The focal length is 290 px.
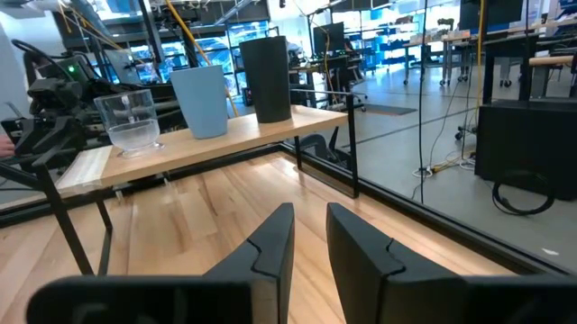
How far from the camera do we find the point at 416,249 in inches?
14.40

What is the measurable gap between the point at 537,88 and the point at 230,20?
4242 mm

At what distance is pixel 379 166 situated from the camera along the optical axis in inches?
97.93

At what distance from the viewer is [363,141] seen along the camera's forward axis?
3.166m

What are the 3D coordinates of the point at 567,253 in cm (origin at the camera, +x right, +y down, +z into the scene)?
(129.9, 41.6, 134.0)

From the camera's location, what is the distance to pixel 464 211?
5.713 feet

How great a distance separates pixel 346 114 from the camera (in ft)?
1.526

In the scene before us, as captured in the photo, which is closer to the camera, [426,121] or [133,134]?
[133,134]

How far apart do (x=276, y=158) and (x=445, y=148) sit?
7.896ft

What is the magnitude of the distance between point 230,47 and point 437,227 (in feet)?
16.516

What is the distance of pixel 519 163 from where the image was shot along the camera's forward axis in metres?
1.812

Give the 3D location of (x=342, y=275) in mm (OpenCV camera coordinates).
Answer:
(17, 34, 88)

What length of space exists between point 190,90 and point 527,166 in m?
2.115

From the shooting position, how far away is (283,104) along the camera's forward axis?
0.485 metres

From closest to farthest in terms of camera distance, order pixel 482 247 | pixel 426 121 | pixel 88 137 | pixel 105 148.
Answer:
pixel 482 247 < pixel 105 148 < pixel 88 137 < pixel 426 121

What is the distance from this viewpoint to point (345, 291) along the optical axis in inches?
3.34

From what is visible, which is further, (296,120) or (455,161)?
(455,161)
